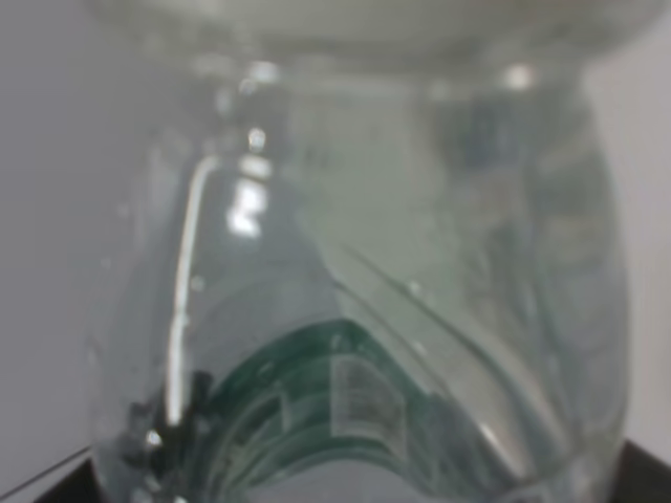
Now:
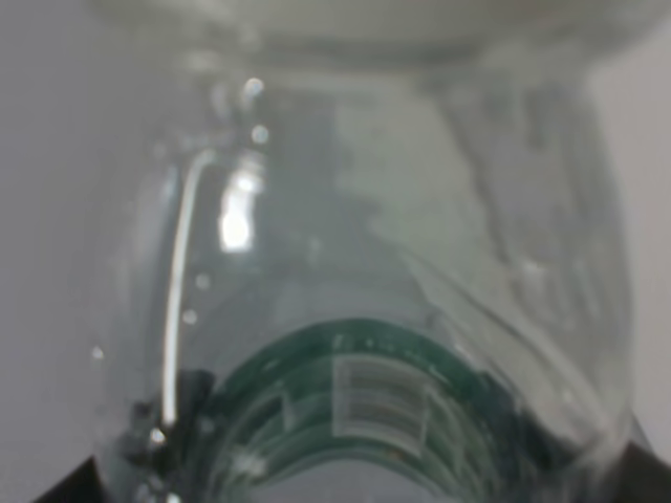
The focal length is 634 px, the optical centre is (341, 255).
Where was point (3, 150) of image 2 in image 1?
out of view
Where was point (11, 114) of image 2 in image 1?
out of view
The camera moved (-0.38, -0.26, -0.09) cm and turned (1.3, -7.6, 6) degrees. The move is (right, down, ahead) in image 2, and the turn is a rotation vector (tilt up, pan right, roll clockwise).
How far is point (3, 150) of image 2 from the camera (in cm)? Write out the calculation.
Match in image 1: out of view, so can't triangulate
Depth by eye ~ 27.3 cm
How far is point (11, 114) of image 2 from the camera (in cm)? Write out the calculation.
Match in image 1: out of view, so can't triangulate
Depth by eye ~ 27.2 cm
